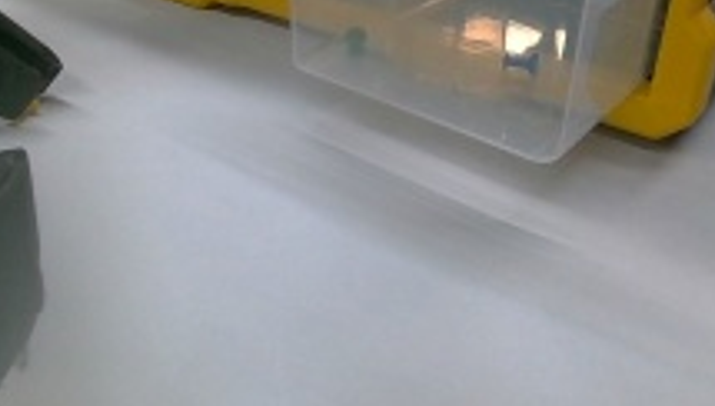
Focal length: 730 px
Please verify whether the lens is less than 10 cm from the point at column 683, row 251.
no
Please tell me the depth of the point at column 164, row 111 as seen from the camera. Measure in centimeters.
30.5 cm
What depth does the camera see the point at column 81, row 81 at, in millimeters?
329 mm
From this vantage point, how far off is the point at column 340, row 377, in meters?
0.192 m
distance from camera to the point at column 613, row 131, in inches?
11.5 in
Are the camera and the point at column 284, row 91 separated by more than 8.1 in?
yes
